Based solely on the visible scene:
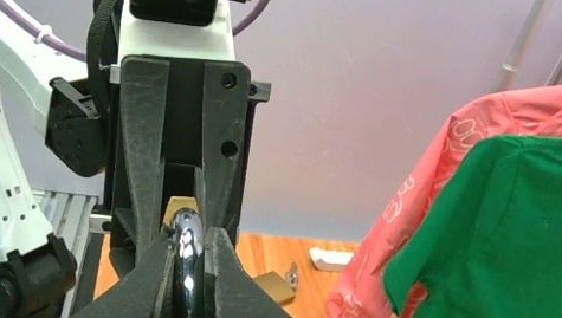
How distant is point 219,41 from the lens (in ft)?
0.816

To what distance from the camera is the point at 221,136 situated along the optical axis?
22.9 centimetres

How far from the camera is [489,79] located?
0.880 meters

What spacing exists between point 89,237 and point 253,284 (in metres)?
0.750

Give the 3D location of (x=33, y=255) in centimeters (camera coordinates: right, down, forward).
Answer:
(-26.7, 10.5, 51.8)

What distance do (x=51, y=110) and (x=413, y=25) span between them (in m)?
0.596

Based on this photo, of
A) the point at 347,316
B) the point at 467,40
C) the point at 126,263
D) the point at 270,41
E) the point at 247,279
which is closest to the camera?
the point at 247,279

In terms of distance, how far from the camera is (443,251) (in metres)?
0.569

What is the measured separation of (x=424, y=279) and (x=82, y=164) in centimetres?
40.1

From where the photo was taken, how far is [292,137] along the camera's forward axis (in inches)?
34.12

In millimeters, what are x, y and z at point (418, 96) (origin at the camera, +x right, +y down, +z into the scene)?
(221, -102, 871)

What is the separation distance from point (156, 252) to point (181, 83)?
13.6cm

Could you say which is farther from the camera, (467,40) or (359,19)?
(467,40)

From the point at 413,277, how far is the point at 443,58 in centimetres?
41.0

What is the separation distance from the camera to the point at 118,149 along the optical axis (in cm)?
22.7

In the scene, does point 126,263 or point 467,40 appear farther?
point 467,40

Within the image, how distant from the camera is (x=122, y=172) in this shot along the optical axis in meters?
0.228

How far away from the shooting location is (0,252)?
0.492m

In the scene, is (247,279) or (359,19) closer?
(247,279)

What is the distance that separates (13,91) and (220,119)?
0.862ft

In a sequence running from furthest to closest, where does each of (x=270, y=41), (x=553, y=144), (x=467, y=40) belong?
1. (x=467, y=40)
2. (x=270, y=41)
3. (x=553, y=144)

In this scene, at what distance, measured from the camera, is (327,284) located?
0.823 metres

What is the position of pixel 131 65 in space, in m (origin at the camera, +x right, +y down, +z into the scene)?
(-0.068, -0.042, 0.225)
